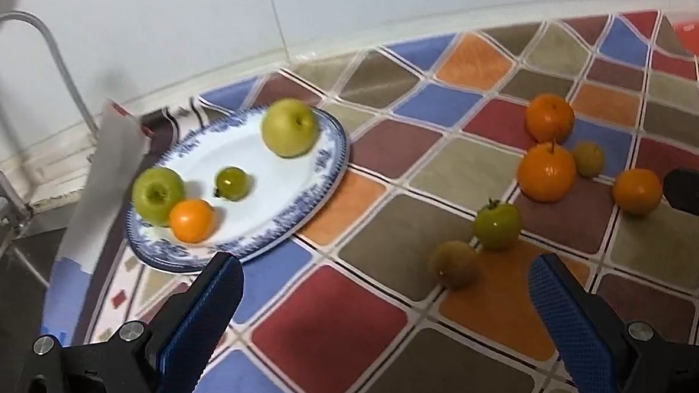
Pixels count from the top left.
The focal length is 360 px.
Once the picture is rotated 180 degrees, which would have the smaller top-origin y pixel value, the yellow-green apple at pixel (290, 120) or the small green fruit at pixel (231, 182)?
The small green fruit.
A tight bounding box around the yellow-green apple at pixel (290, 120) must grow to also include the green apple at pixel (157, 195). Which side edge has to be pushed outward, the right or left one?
Left.
